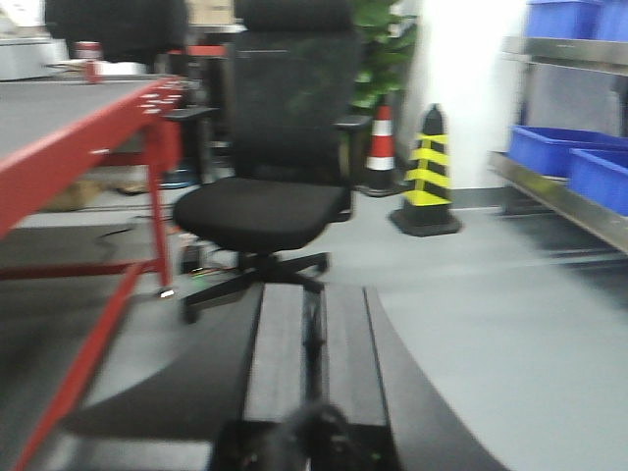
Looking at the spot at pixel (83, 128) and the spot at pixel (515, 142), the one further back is the spot at pixel (515, 142).
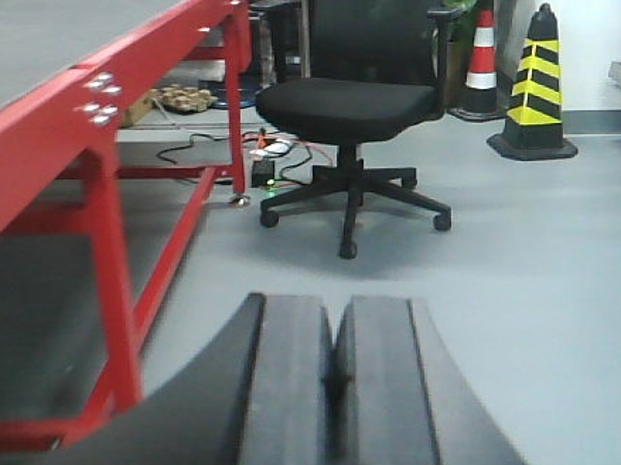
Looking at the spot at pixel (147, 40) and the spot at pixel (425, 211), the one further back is the spot at pixel (425, 211).
